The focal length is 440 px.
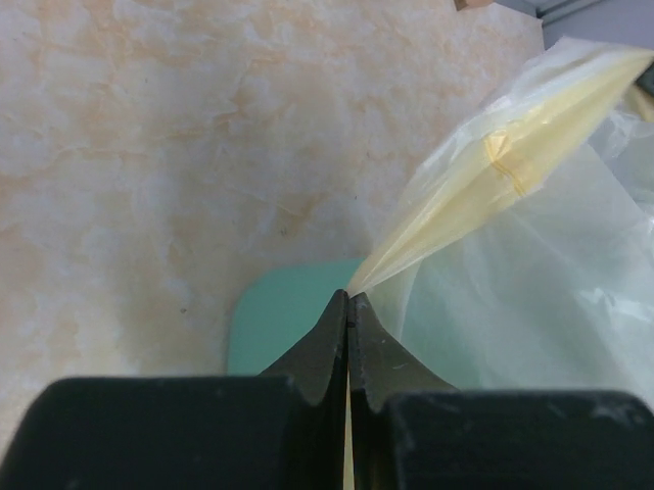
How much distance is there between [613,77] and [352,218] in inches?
10.36

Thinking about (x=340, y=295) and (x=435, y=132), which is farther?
(x=435, y=132)

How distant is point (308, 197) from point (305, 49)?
0.430ft

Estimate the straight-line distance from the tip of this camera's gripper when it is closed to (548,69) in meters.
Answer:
0.118

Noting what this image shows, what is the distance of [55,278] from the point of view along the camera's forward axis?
10.36 inches

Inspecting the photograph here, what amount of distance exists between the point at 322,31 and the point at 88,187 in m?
0.247

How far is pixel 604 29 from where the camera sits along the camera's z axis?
0.683 metres

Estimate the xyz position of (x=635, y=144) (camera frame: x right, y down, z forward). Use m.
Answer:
(0.137, -0.045, 0.188)

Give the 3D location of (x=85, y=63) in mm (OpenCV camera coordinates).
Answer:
(-149, -112, 279)

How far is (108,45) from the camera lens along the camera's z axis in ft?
0.944

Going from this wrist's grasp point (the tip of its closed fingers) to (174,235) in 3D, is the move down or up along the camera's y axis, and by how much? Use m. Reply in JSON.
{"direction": "up", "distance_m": 0.026}

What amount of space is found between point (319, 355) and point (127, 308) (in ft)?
0.765

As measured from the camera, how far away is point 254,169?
13.78 inches

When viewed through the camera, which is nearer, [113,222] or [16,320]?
[16,320]

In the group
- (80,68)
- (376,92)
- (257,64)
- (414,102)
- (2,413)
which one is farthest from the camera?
(414,102)

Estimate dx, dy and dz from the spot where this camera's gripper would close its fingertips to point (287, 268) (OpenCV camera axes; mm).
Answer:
(-36, -2, 173)

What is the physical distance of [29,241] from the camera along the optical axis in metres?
0.256

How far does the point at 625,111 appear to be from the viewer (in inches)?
7.43

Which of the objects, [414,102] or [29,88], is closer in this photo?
[29,88]

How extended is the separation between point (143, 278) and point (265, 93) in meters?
0.173

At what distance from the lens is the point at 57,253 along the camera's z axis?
0.867 ft

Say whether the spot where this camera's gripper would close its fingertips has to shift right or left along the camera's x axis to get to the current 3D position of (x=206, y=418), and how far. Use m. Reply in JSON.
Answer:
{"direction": "left", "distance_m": 0.016}

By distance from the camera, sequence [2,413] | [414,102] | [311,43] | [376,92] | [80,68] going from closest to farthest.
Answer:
[2,413] < [80,68] < [311,43] < [376,92] < [414,102]

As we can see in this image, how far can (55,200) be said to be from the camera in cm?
26.5

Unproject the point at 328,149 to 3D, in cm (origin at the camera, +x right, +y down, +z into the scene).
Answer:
(0.2, -8.6, 39.8)

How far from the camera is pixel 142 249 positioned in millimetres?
294
